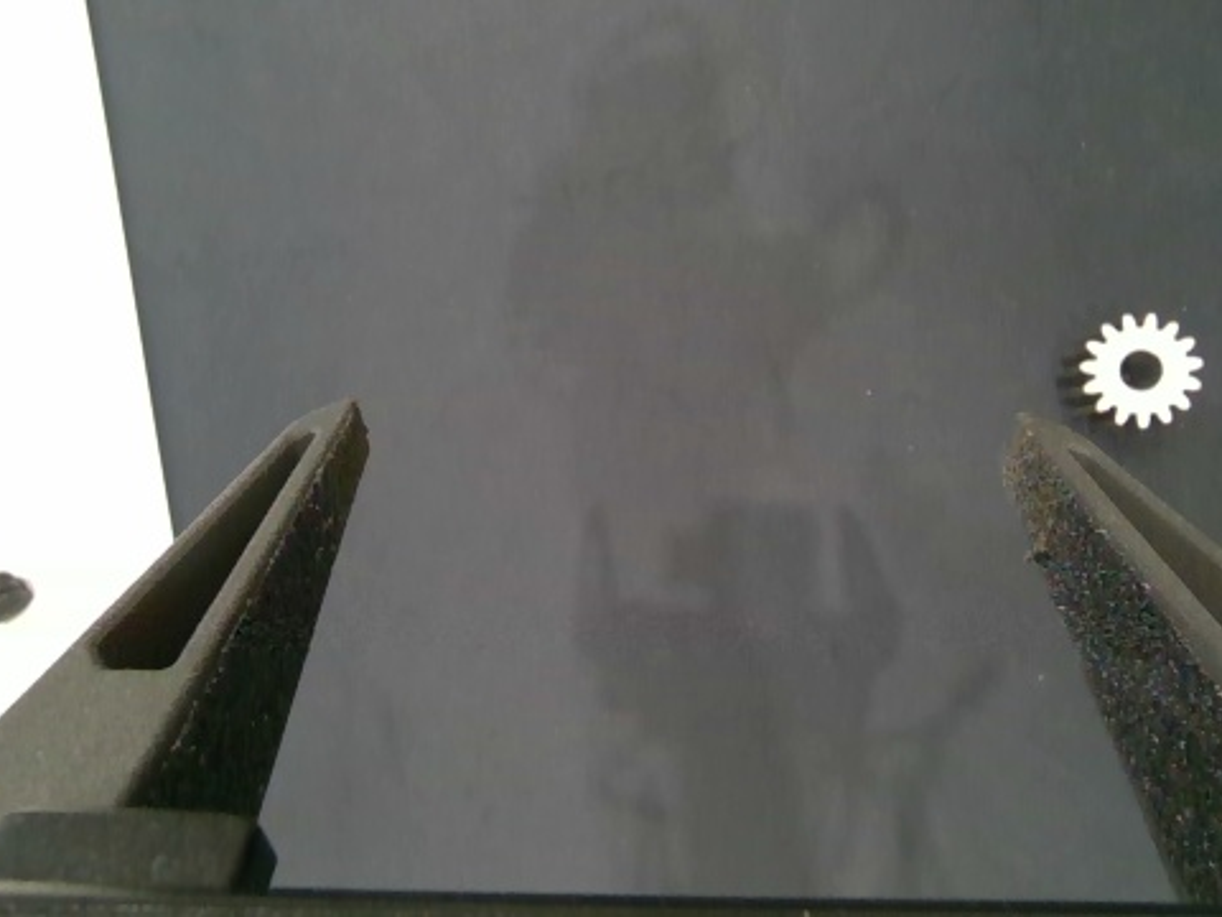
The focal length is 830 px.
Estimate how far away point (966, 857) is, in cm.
33.4
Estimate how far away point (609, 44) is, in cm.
36.3
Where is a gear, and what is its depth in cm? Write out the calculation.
Location: (1139, 370)
Opposite edges: (1086, 377), (1200, 366)
Span in pixels = √((1200 − 1086)² + (377 − 366)²) = 115 px
Physical span ≈ 4.1 cm
Depth = focal length × physical span / span in pixels = 830 × 4.1 / 115 = 29.6 cm
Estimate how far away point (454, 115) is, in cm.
37.2
